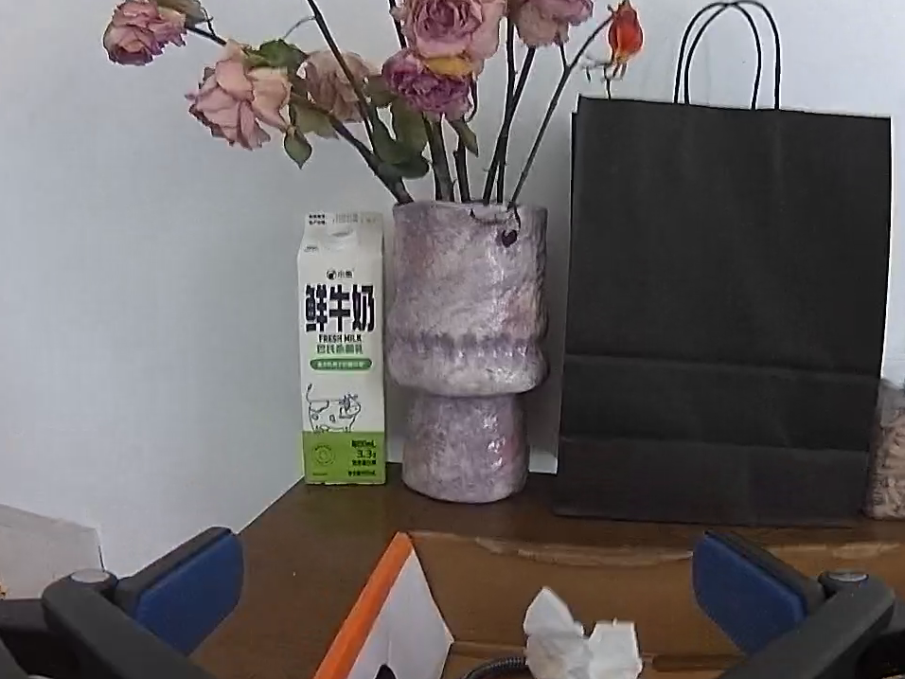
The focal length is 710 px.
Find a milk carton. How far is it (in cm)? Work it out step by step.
Pixel: (341, 283)
Opposite edges: (340, 213), (342, 483)
Size in the image = √((342 − 340)² + (483 − 213)²) = 270 px
True size ≈ 23.3 cm
Depth = focal length × true size ÷ size in the image = 710 × 23.3 ÷ 270 = 61.3 cm
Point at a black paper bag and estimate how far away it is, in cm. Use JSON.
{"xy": [730, 240], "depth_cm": 50.2}
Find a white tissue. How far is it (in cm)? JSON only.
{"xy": [594, 671], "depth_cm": 21.1}
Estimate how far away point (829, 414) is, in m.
0.496
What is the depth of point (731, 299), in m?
0.506
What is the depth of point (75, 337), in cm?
74.6
